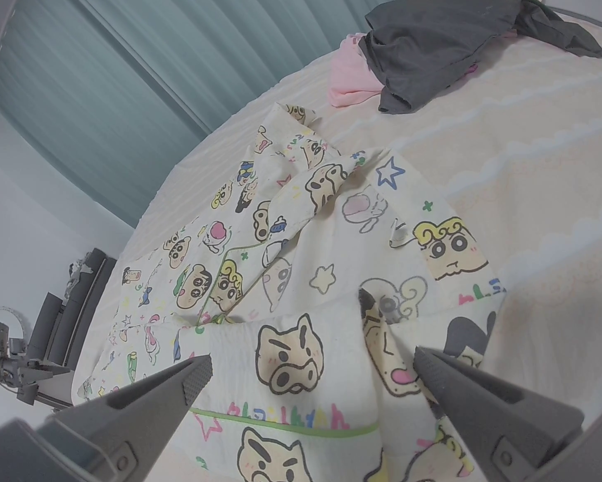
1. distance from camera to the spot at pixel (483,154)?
12.6 cm
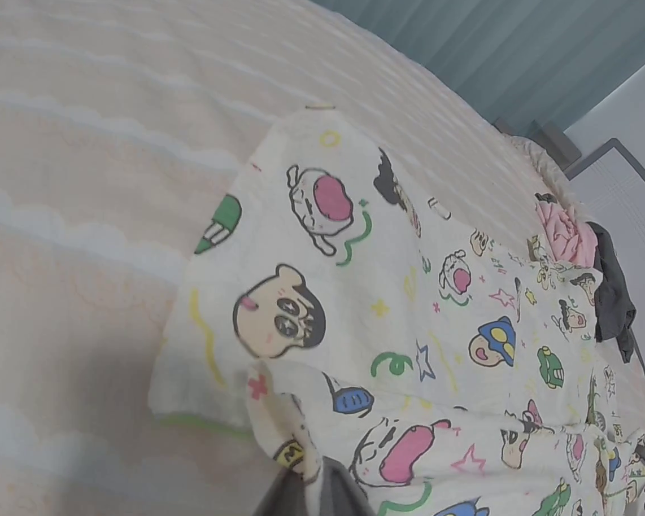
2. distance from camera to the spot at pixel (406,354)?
12.6 cm
